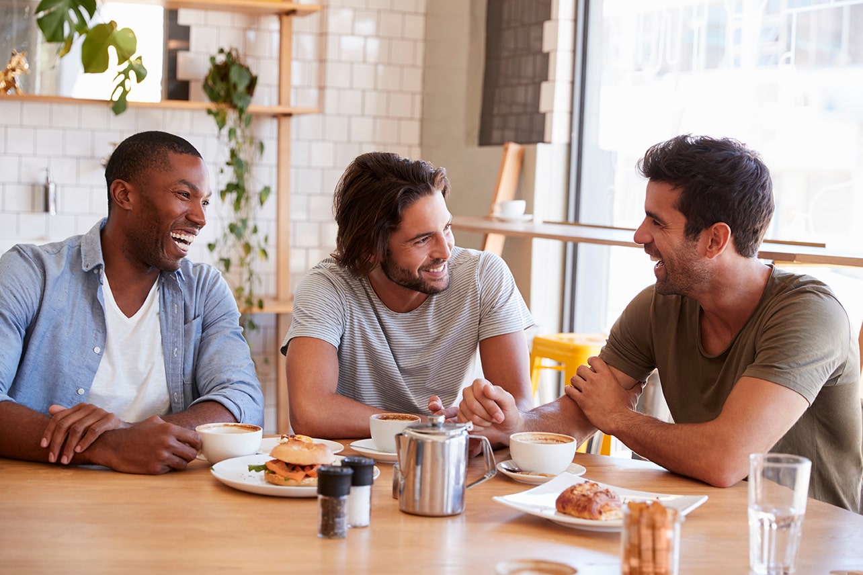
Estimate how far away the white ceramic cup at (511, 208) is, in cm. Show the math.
Edge pixels: (494, 209), (525, 209)
Real size ≈ 12.3 cm
Size in the image = 525 - 494 = 31 px
Focal length ≈ 980 px
Depth = focal length × real size / size in the image = 980 × 12.3 / 31 = 388.8 cm
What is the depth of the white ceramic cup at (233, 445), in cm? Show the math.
Edge pixels: (201, 445), (262, 430)
Real size ≈ 11.0 cm
Size in the image = √((262 - 201)² + (445 - 430)²) = 63 px
Depth = focal length × real size / size in the image = 980 × 11.0 / 63 = 171.1 cm
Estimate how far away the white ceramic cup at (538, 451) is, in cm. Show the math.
Edge pixels: (509, 447), (574, 456)
Real size ≈ 11.5 cm
Size in the image = √((574 - 509)² + (456 - 447)²) = 66 px
Depth = focal length × real size / size in the image = 980 × 11.5 / 66 = 170.8 cm
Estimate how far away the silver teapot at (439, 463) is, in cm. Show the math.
Edge pixels: (396, 466), (495, 466)
Real size ≈ 14.8 cm
Size in the image = 495 - 396 = 99 px
Depth = focal length × real size / size in the image = 980 × 14.8 / 99 = 146.5 cm
